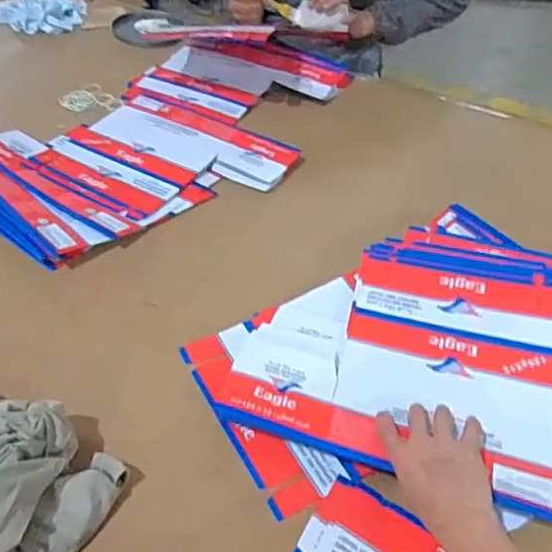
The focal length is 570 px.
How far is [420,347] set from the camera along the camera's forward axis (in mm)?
679

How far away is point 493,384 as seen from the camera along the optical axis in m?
0.641

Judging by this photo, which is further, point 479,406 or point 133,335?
point 133,335

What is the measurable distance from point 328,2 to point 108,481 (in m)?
0.992

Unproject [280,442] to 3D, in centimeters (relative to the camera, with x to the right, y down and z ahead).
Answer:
(0.5, 18.1, 61.4)

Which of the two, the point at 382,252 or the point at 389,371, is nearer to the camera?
the point at 389,371

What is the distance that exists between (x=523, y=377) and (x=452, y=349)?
80mm

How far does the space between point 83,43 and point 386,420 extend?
1.085 meters

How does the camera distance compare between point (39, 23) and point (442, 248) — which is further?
point (39, 23)

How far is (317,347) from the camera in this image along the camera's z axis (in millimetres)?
675

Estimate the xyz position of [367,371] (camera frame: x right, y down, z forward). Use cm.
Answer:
(10.3, 10.9, 65.3)

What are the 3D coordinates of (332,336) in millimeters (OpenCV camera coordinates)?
(67, 74, 695)

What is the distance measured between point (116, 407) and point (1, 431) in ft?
0.476

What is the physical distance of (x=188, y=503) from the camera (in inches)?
22.68

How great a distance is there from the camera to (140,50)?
124.8cm

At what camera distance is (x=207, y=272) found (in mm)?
806

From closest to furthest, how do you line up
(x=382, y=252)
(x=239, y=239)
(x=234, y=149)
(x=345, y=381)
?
(x=345, y=381) < (x=382, y=252) < (x=239, y=239) < (x=234, y=149)

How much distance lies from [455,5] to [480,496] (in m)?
1.039

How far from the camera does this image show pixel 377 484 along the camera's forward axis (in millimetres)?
583

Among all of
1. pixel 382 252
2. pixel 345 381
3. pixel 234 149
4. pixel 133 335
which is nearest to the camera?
pixel 345 381

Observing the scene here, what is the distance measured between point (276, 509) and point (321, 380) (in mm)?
146

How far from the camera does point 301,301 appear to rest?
733mm

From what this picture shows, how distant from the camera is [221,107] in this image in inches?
43.38
